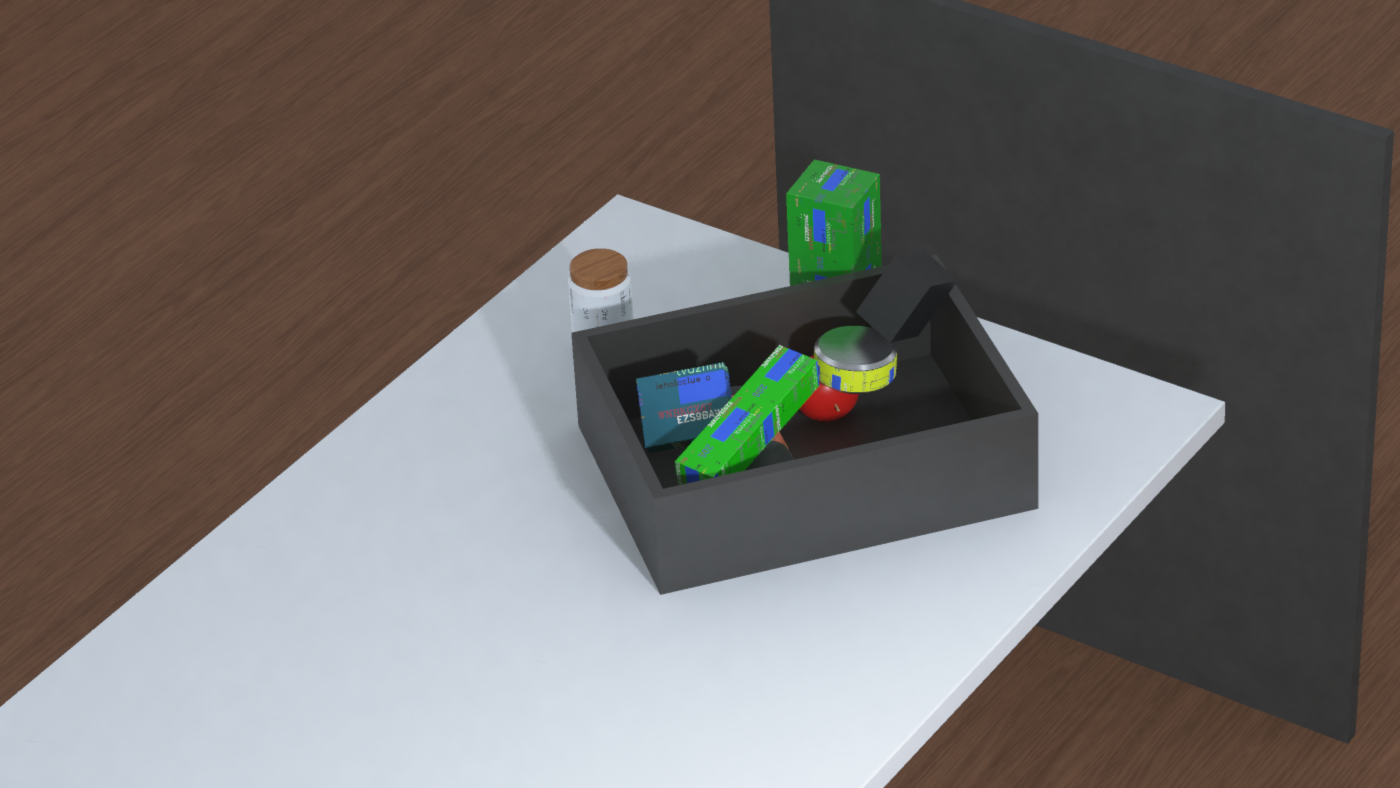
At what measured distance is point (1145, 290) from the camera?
4787 millimetres

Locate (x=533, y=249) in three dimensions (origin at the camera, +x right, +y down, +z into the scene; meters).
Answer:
(-0.237, -0.205, 5.911)

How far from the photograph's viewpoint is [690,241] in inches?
182.24

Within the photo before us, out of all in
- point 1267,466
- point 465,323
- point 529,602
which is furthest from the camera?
point 1267,466

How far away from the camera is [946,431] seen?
13.527ft

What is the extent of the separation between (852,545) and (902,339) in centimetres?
25.1

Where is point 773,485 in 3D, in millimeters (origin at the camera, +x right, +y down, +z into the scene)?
(72, 90, 4090)

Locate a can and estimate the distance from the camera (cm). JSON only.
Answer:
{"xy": [855, 360], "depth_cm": 424.3}

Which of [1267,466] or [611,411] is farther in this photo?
[1267,466]

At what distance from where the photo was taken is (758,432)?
4157 mm

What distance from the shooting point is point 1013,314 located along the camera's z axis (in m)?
4.93

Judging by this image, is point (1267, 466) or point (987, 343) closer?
point (987, 343)

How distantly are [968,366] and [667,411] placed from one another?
324mm

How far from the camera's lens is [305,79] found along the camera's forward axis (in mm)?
6310

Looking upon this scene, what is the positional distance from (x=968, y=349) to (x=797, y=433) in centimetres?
20.0

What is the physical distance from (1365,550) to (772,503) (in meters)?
1.01

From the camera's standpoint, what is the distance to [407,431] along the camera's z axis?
14.322ft

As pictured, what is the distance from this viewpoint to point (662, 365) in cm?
433.2
